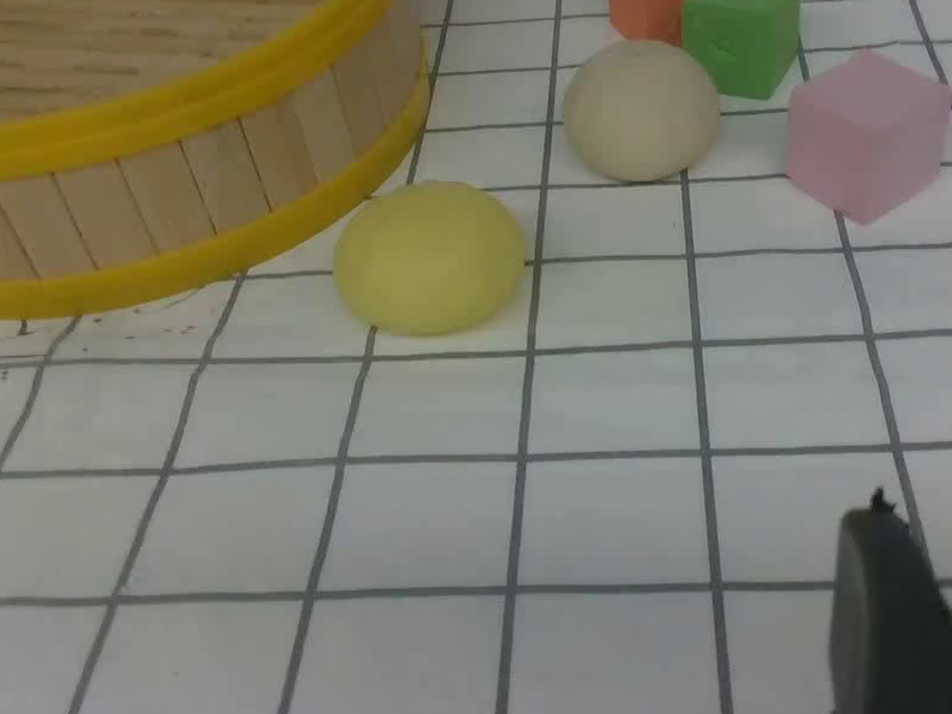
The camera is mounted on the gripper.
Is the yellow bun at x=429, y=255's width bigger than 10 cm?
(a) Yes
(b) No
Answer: b
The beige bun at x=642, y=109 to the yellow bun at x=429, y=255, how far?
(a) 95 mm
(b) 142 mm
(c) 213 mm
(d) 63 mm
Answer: a
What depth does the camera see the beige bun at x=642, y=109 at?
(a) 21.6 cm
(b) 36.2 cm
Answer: b
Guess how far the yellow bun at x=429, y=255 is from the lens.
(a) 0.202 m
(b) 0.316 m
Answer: b
